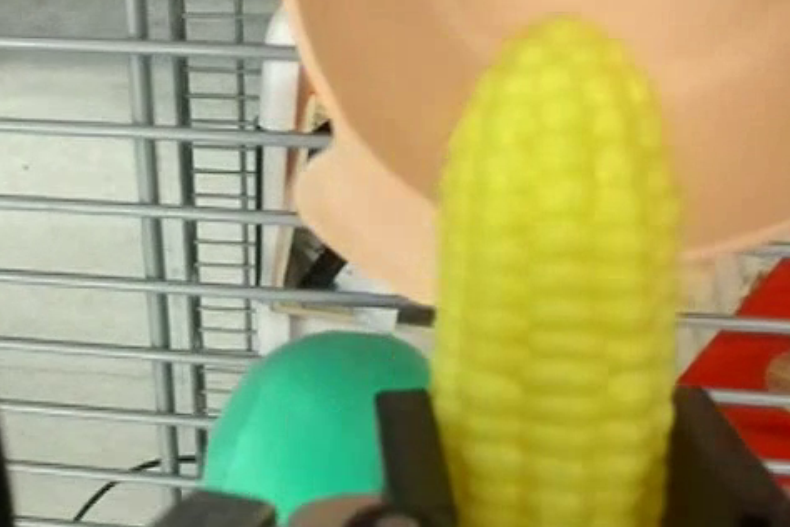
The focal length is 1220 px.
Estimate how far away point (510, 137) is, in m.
0.149
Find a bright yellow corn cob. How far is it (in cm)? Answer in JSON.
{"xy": [555, 332], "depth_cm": 14.8}
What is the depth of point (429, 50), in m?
0.241
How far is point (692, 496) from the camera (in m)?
0.152
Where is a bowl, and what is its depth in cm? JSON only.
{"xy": [774, 29], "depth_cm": 24.3}
